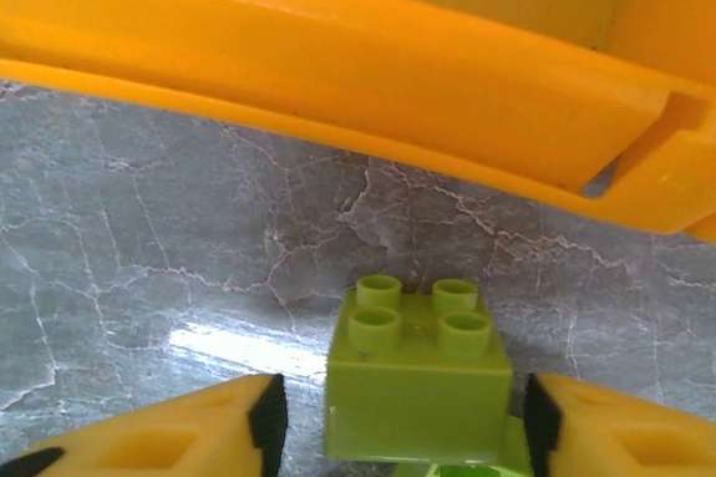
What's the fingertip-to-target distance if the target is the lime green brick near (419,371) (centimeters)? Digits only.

1.3

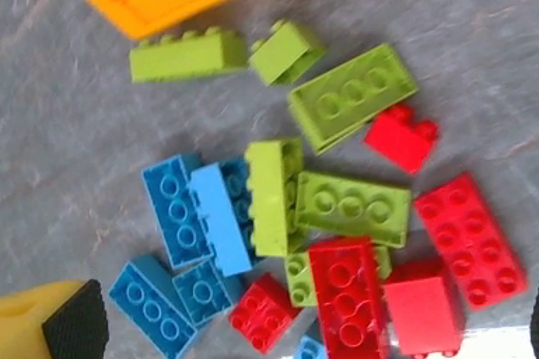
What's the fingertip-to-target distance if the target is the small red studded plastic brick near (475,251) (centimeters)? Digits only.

20.7

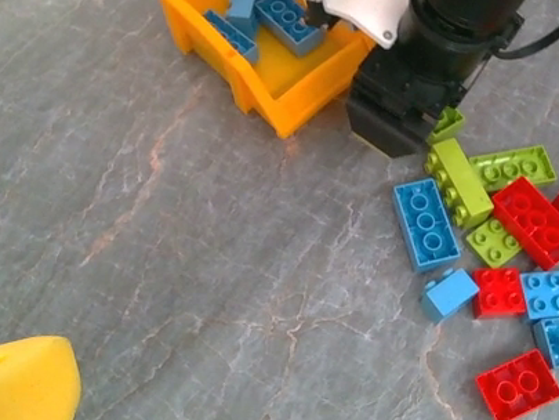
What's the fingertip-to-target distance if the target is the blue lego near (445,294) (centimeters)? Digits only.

28.7

